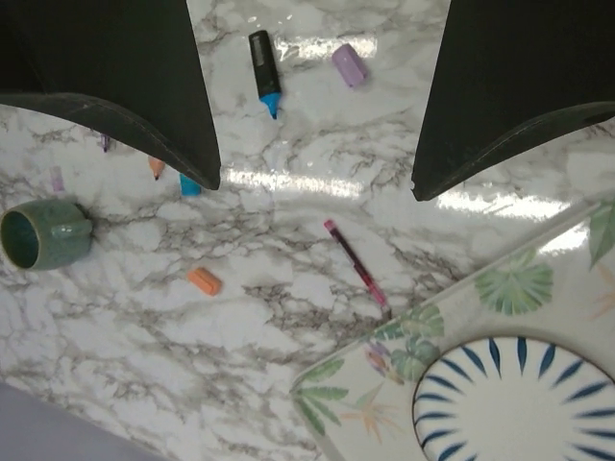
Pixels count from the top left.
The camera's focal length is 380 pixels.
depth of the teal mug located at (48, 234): 51 cm
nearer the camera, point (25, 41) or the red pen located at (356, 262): Point (25, 41)
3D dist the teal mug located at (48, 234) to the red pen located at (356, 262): 42 cm
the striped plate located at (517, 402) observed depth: 38 cm
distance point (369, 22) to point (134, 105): 38 cm
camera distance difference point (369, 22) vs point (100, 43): 32 cm
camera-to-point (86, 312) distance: 63 cm
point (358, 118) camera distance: 41 cm
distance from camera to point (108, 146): 54 cm
